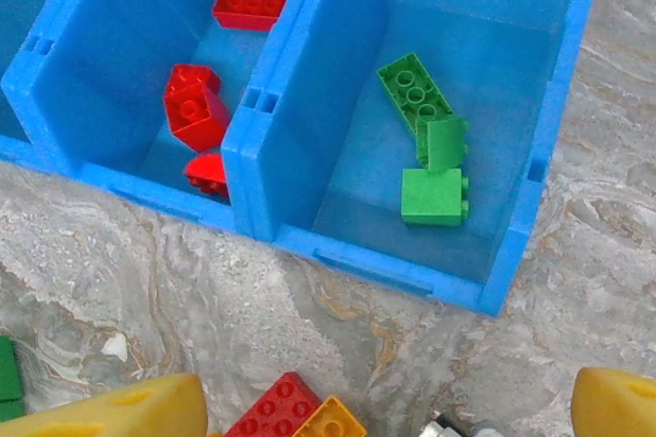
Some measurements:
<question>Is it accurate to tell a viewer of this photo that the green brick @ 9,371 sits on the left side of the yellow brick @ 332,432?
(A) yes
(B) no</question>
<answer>A</answer>
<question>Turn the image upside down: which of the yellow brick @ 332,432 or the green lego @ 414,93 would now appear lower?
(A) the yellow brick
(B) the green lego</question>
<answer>B</answer>
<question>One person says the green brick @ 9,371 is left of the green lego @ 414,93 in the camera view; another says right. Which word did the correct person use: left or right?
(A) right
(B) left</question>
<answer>B</answer>
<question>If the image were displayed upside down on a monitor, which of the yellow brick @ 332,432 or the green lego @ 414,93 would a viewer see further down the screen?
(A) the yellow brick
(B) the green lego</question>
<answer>B</answer>
